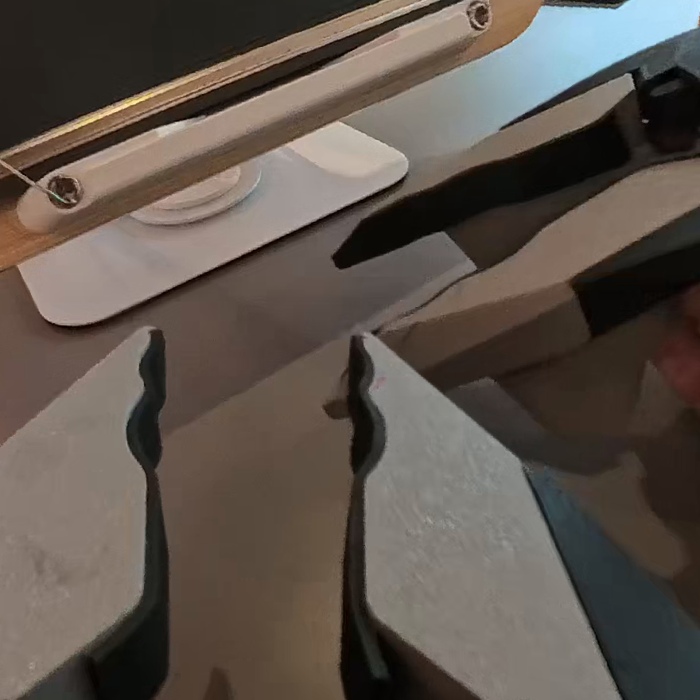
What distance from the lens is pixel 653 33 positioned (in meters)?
0.490

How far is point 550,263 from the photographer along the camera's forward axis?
14.9cm

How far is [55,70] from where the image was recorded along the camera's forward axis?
0.226 m

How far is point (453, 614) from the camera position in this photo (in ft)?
0.238

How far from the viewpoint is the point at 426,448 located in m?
0.099

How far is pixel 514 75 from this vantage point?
47.1 cm

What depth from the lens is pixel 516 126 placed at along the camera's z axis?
0.216 m

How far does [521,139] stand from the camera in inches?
8.14
